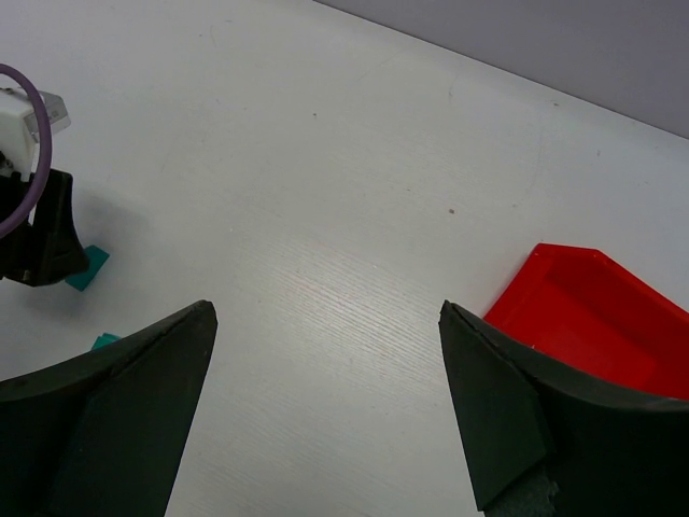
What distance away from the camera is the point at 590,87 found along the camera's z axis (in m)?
0.511

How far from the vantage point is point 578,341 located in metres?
0.437

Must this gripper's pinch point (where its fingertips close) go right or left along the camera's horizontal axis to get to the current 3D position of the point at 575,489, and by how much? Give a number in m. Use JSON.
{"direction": "right", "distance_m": 0.043}

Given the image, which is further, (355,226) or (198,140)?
(198,140)

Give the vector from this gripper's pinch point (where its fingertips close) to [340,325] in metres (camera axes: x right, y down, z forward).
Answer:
(0.002, 0.048, 0.297)

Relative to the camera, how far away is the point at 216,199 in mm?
492

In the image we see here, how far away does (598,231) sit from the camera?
47.5cm

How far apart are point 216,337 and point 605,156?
0.498 meters

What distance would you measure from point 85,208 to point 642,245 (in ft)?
2.101

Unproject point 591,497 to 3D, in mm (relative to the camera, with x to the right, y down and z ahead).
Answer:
(38, 36, 64)

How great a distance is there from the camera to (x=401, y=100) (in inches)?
20.87

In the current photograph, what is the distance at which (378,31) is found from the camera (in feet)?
1.850

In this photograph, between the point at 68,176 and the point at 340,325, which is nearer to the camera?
the point at 68,176

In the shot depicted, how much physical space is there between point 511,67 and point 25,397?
60.4 cm

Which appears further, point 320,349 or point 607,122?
point 607,122

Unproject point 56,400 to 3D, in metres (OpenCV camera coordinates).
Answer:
(-0.047, 0.022, 0.068)

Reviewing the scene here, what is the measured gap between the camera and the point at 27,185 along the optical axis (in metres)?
0.334

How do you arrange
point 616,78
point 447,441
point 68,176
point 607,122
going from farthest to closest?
point 607,122 → point 616,78 → point 447,441 → point 68,176

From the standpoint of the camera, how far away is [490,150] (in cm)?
50.7

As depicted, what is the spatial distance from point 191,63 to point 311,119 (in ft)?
0.608

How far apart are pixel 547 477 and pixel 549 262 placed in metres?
0.388

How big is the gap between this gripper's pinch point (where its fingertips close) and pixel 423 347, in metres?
0.310

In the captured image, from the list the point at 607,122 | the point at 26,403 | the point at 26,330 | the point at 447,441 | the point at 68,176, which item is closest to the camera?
the point at 26,403

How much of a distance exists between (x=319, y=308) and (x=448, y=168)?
22.6 cm

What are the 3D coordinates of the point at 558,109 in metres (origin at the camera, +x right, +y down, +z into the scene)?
(0.267, -0.195, 0.524)

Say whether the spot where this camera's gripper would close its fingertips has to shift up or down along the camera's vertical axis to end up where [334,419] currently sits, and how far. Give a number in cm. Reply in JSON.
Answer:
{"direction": "down", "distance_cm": 13.7}

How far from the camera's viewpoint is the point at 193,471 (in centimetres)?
40.4
